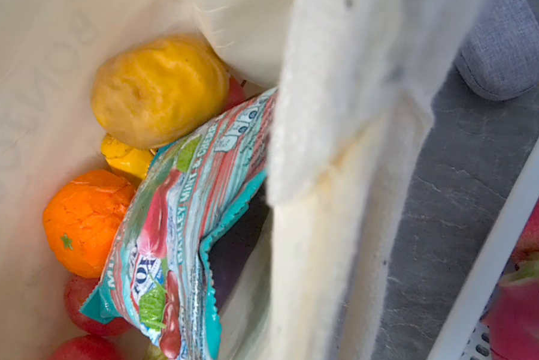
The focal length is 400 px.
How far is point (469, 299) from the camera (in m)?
0.220
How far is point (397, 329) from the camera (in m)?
0.319
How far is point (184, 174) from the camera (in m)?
0.177
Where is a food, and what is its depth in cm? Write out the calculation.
Position in the image: (84, 213)
Endpoints: (63, 264), (102, 170)
Apparent size = sqrt((102 - 63)^2 + (264 - 170)^2) = 102 px
Actual size: about 5.9 cm
Depth = focal length * actual size / apparent size = 400 * 5.9 / 102 = 23.1 cm
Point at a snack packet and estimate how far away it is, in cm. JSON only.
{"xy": [199, 186], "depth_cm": 16.5}
